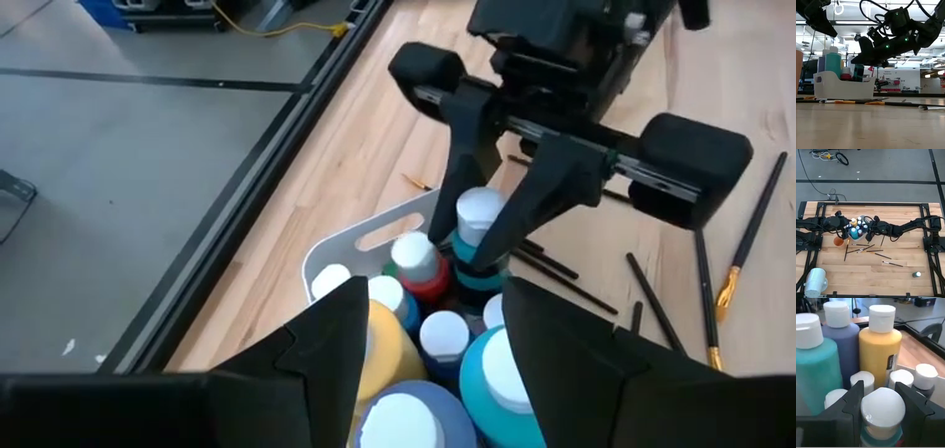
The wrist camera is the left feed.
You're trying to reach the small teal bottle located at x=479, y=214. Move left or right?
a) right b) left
a
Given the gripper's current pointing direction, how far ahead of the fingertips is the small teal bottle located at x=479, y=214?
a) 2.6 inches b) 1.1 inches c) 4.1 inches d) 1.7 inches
c
